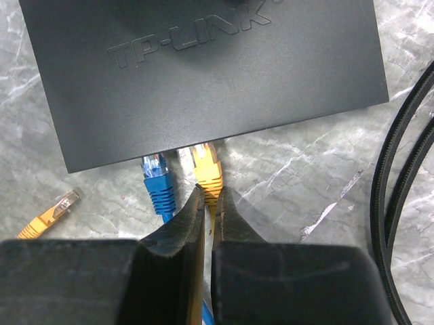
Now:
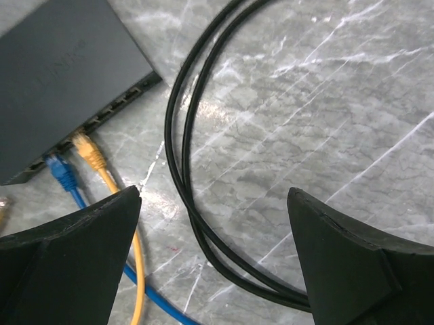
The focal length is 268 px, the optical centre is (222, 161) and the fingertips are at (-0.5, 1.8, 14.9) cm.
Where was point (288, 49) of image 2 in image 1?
out of view
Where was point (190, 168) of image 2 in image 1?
[397, 226]
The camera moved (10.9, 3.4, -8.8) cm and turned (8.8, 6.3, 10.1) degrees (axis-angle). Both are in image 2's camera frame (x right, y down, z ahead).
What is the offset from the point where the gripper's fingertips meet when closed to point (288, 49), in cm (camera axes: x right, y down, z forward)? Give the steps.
Match in image 1: out of view, so can't triangulate
Depth by eye ≈ 22.6 cm
Right of the camera = (x − centre x) × depth / focal length = (288 − 222) × 22.6 / 268 = 5.6 cm
Down from the camera = (y − centre y) × depth / focal length = (49 − 161) × 22.6 / 268 = -9.4 cm
Offset = (right, down, depth) − fingertips = (5.6, -9.4, 22.6) − (-0.5, 1.8, 14.9) = (6.1, -11.2, 7.7) cm
Between the fingers? no
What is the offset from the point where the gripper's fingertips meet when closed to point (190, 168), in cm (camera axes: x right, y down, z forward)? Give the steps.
Match in image 1: (397, 226)
Lens distortion: small
Without the rotation = (397, 226) rotated by (-8.8, -6.3, -10.1) degrees = (375, 236)
Parallax in x = 375 − 190 = 185 px
Pixels from centre = 375 − 222 = 153 px
Depth = (focal length × move right − pixels from centre × move ahead) / parallax = (268 × 10.9 − 153 × (-8.8)) / 185 = (2921.2 − (-1346.4)) / 185 = 4267.6 / 185 = 23.1 cm
Right of the camera = (x − centre x) × depth / focal length = (190 − 222) × 23.1 / 268 = -2.8 cm
Down from the camera = (y − centre y) × depth / focal length = (168 − 161) × 23.1 / 268 = 0.6 cm
Offset = (right, down, depth) − fingertips = (-2.8, 0.6, 23.1) − (-0.5, 1.8, 14.9) = (-2.3, -1.2, 8.2) cm
Between the fingers? no
